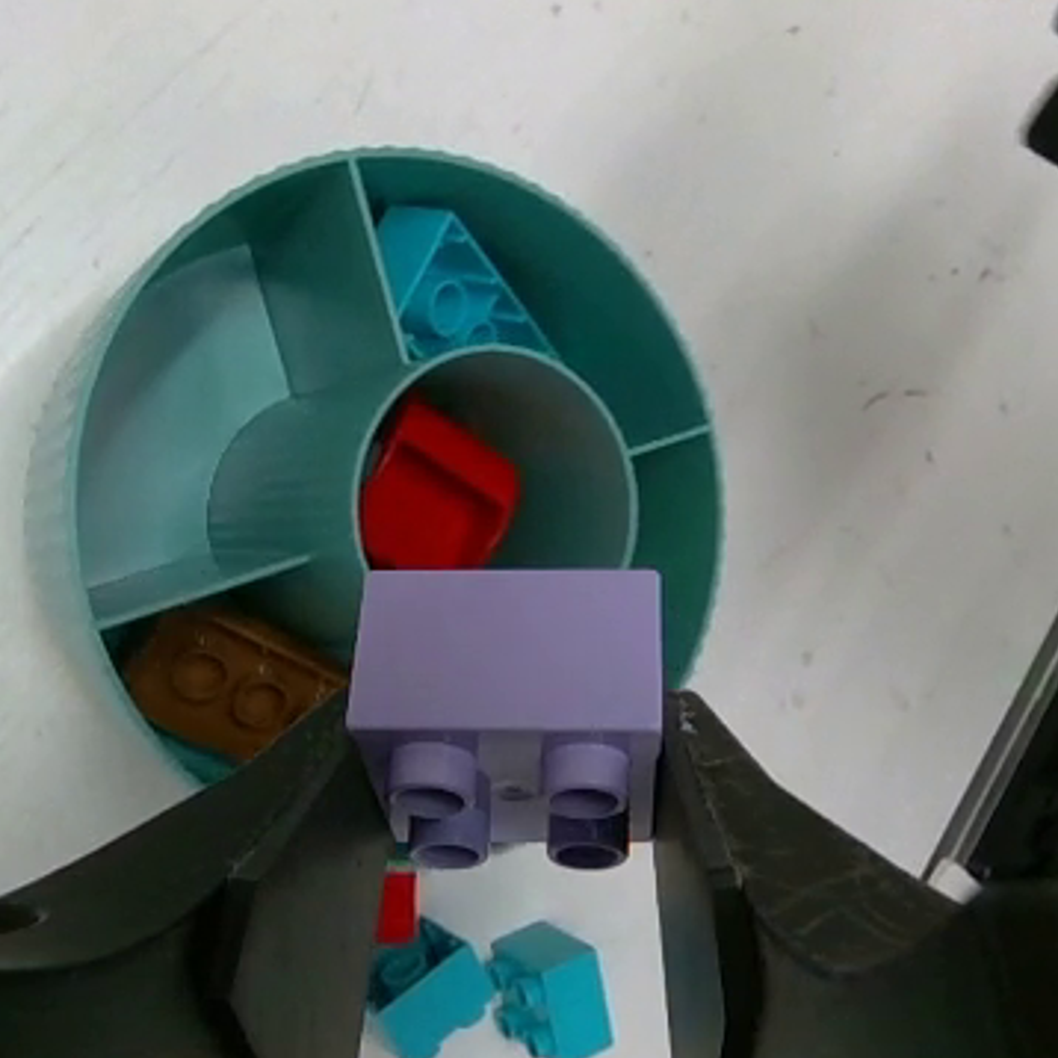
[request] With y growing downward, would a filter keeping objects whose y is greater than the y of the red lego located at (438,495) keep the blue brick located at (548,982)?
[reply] yes
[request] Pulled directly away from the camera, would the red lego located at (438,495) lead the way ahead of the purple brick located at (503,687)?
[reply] yes
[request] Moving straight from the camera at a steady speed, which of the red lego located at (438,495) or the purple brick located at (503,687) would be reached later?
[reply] the red lego
